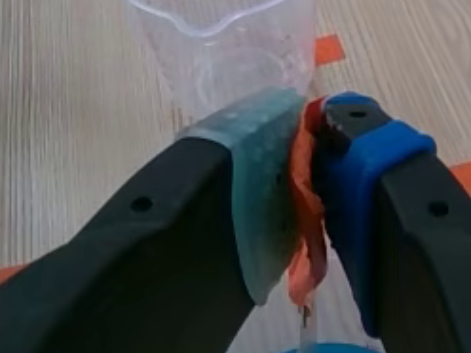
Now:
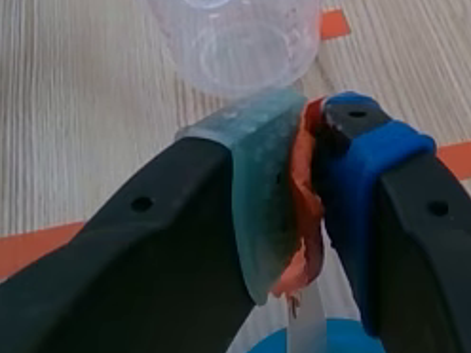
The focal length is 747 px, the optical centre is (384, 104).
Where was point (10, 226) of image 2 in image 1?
[10, 256]
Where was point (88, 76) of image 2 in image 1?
[86, 107]
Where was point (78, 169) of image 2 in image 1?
[77, 199]
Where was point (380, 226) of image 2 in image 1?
on the gripper
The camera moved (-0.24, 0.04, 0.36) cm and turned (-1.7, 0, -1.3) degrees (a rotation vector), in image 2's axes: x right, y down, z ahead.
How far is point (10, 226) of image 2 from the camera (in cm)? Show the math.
Match in image 1: (10, 256)
Lens distortion: too large to triangulate
Estimated depth ≈ 32.2 cm
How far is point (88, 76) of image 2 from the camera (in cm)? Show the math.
Match in image 1: (86, 107)
Lens distortion: small
With the camera's turn undone = (86, 107) rotated by (1.7, 0, 1.3) degrees = (86, 78)
Disparity in x = 86 − 88 = -2 px, too small to triangulate
Estimated depth ≈ 37.7 cm
